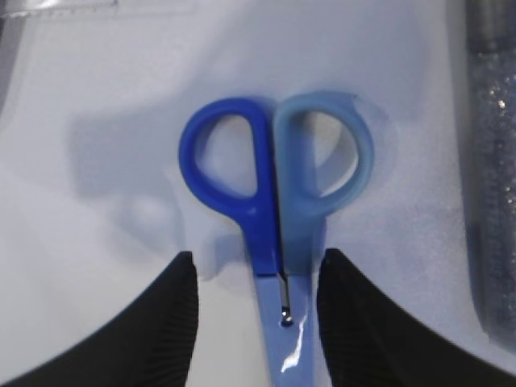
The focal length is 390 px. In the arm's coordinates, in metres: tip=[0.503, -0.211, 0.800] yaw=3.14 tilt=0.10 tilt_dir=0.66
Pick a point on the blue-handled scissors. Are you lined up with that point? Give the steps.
Blue-handled scissors: pixel (275, 190)
Where the gripper would land: (255, 261)
Gap right in the image ≈ 0.005 m
Gap up in the image ≈ 0.023 m
Image right, in the arm's axes = (cos(yaw), sin(yaw)) = (cos(3.14), sin(3.14)) = (-1.000, 0.002)
Image up, in the arm's axes = (-sin(yaw), cos(yaw)) = (-0.002, -1.000)
Move = gap right × image right + gap up × image up = 0.005 × (-1.000, 0.002) + 0.023 × (-0.002, -1.000) = (-0.005, -0.023) m
New position = tip + move = (0.503, -0.211) + (-0.005, -0.023) = (0.498, -0.234) m
Distance to move = √((-0.005)² + (-0.023)²) = 0.024 m
Lined up (within 0.02 m)? 0.024 ≥ 0.02, so no
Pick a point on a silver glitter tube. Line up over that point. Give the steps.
Silver glitter tube: pixel (492, 160)
Where the gripper would land: (255, 261)
Gap right in the image ≈ 0.060 m
Gap up in the image ≈ 0.036 m
Image right, in the arm's axes = (cos(yaw), sin(yaw)) = (cos(3.14), sin(3.14)) = (-1.000, 0.002)
Image up, in the arm's axes = (-sin(yaw), cos(yaw)) = (-0.002, -1.000)
Move = gap right × image right + gap up × image up = 0.060 × (-1.000, 0.002) + 0.036 × (-0.002, -1.000) = (-0.060, -0.036) m
New position = tip + move = (0.503, -0.211) + (-0.060, -0.036) = (0.443, -0.247) m
Distance to move = √((-0.060)² + (-0.036)²) = 0.070 m
Lined up to begin with (within 0.02 m)? 0.070 ≥ 0.02, so no
